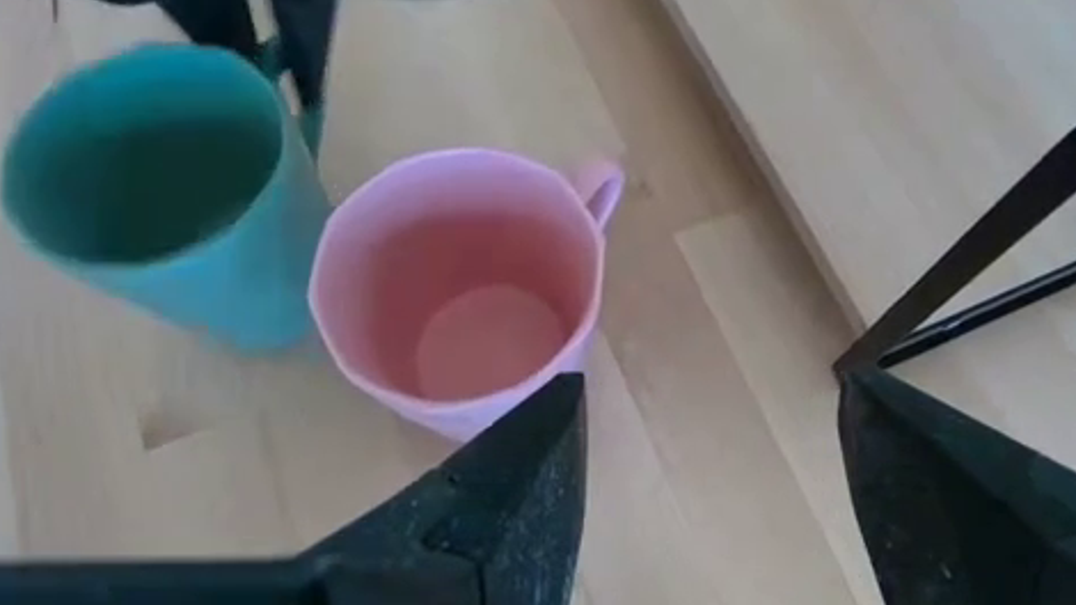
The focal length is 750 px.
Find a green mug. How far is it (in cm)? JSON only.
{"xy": [163, 193], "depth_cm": 27.1}
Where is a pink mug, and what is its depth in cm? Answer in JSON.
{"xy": [459, 264], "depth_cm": 30.1}
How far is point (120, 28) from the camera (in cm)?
37.6
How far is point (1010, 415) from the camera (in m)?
0.316
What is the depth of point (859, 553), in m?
0.291
